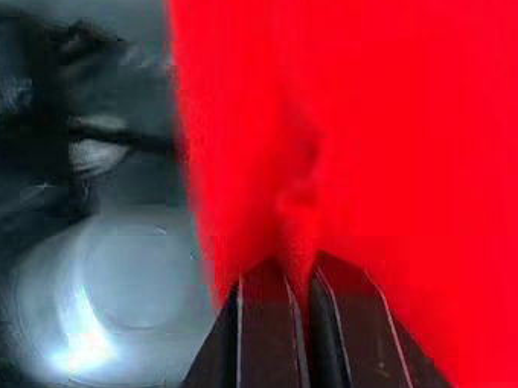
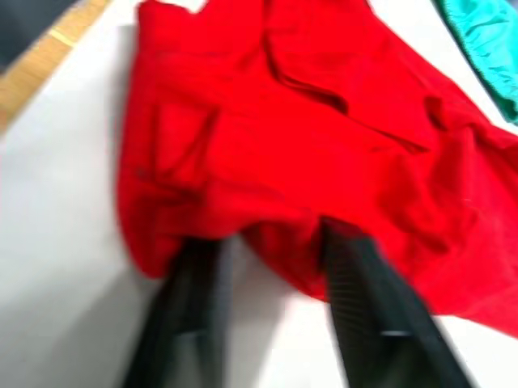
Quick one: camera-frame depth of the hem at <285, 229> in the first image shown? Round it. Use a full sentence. Judging by eye, the hem at <285, 229> in the first image shown is 0.09 meters from the camera.
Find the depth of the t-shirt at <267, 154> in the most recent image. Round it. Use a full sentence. Measured from the camera, the t-shirt at <267, 154> in the most recent image is 0.10 meters away.
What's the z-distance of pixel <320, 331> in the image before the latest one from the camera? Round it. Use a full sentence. Pixel <320, 331> in the image before the latest one appears at a camera distance of 0.07 meters.
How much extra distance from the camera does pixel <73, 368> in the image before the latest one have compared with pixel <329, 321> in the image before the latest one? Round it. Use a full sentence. Pixel <73, 368> in the image before the latest one sits deeper in the scene than pixel <329, 321> in the image before the latest one, by 0.21 meters.
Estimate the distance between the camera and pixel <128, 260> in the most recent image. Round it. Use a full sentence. Pixel <128, 260> in the most recent image lies at roughly 0.08 meters from the camera.
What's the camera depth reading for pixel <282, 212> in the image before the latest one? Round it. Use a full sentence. The depth at pixel <282, 212> in the image before the latest one is 0.09 meters.
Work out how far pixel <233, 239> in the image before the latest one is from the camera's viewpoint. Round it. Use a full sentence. Pixel <233, 239> in the image before the latest one appears at a camera distance of 0.09 meters.
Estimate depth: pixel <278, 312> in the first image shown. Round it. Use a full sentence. Pixel <278, 312> in the first image shown lies at roughly 0.07 meters from the camera.
